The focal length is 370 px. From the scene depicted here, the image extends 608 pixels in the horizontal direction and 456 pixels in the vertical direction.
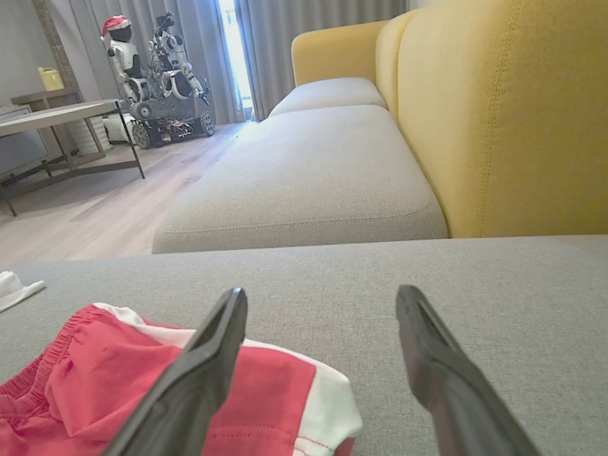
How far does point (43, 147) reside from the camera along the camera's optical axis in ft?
8.871

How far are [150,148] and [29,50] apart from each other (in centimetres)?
117.4

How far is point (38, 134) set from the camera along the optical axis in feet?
8.827

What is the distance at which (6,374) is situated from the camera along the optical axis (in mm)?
326

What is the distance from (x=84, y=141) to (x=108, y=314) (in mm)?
3422

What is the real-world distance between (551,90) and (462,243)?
236 millimetres

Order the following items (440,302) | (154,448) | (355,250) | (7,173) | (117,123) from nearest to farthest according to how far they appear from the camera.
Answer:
(154,448), (440,302), (355,250), (7,173), (117,123)

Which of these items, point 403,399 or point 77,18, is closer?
point 403,399

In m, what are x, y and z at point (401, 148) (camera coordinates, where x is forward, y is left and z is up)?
(0.960, -0.247, 0.201)

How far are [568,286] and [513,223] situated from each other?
0.828 feet

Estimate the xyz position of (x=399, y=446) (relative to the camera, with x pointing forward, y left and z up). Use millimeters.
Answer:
(215, -59, -136)

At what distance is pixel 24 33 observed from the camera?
3.096 m

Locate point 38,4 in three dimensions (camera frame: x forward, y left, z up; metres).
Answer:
(3.040, 2.062, 1.732)

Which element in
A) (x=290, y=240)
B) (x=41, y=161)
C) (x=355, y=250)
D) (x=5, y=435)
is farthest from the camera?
(x=41, y=161)

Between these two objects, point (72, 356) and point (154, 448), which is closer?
point (154, 448)

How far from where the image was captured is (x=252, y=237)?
0.676m

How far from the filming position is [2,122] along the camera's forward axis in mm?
2115

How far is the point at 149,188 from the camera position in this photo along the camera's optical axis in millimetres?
2187

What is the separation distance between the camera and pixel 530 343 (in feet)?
0.898

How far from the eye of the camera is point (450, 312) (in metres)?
0.317

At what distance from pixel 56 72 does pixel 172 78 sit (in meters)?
0.863

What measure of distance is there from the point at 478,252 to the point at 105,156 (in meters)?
3.493
